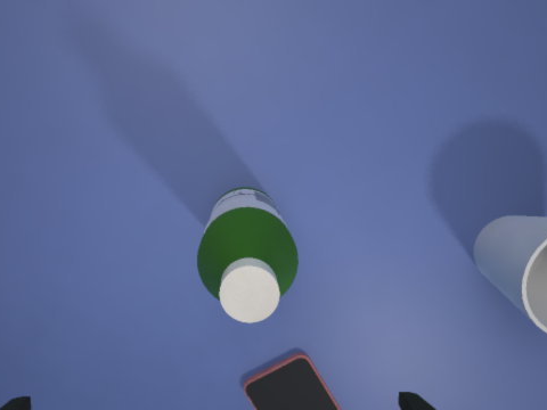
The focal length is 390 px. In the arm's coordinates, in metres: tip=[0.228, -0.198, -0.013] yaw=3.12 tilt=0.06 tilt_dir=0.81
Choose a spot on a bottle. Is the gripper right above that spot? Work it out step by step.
Bottle: at (247, 245)
Spot straight below the gripper: (225, 291)
Error right in the image ≈ 0.012 m
Error up in the image ≈ 0.016 m
Image right, in the arm's axes = (cos(yaw), sin(yaw)) = (cos(3.12), sin(3.12)) = (-1.000, 0.022)
Image up, in the arm's axes = (-sin(yaw), cos(yaw)) = (-0.022, -1.000)
Move = error right · image right + error up · image up = 0.012 · (-1.000, 0.022) + 0.016 · (-0.022, -1.000) = (-0.012, -0.016) m
Target = tip + move = (0.228, -0.198) + (-0.012, -0.016) = (0.216, -0.214) m
Length of the move = √((-0.012)² + (-0.016)²) = 0.02000 m
Lined up (within 0.02 m)? 0.02000 ≥ 0.02, so no
